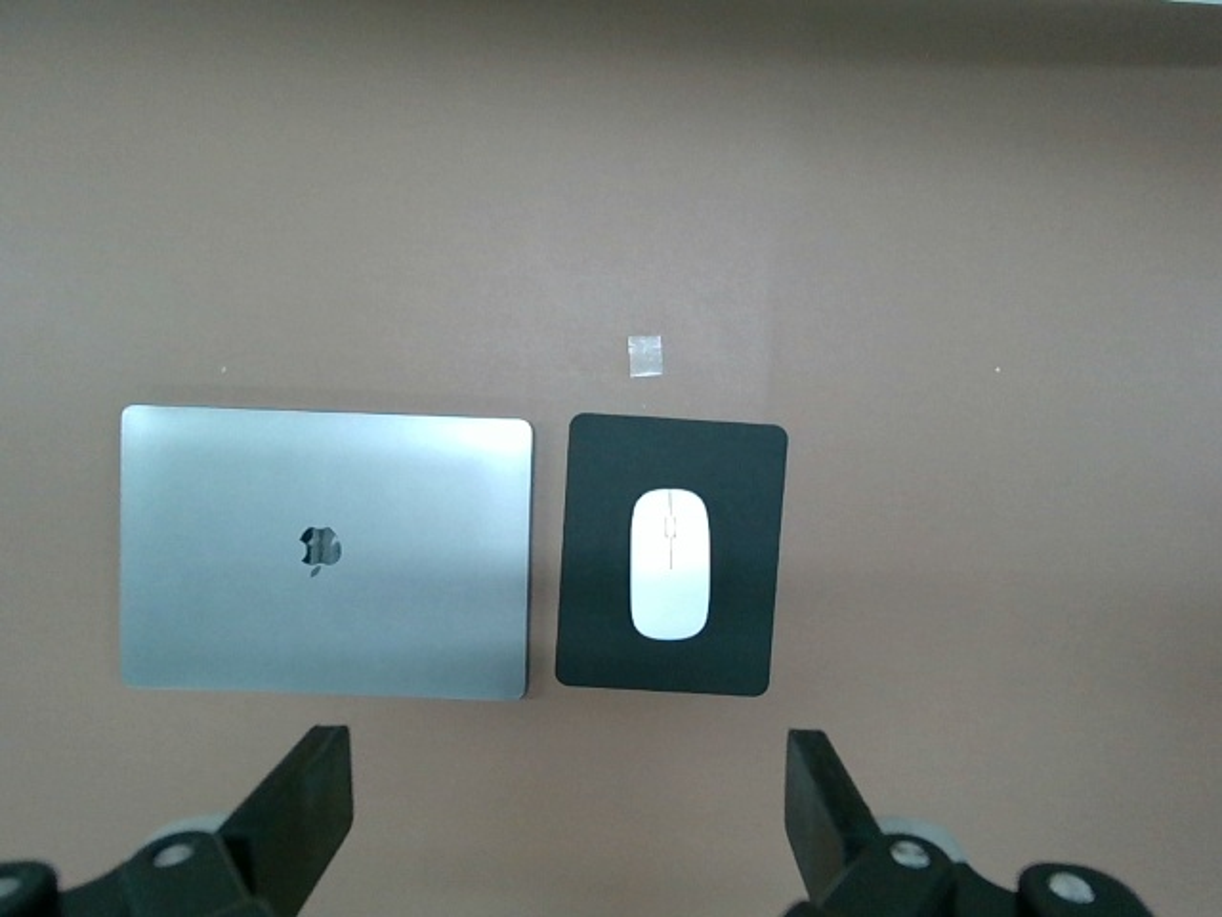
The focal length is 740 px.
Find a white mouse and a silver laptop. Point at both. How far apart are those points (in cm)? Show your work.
White mouse: pixel (669, 577), depth ~ 54.9 cm
Silver laptop: pixel (312, 553), depth ~ 53.8 cm
Difference across the image ~ 26.2 cm
Depth difference = 54.9 - 53.8 = 1.1 cm
Total distance = sqrt(difference across the image**2 + depth difference**2) = sqrt(26.2**2 + 1.1**2) = 26.2 cm
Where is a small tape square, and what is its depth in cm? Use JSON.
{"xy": [642, 348], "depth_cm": 54.5}
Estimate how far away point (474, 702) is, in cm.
55.6
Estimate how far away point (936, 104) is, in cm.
53.6
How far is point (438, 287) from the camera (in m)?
0.541
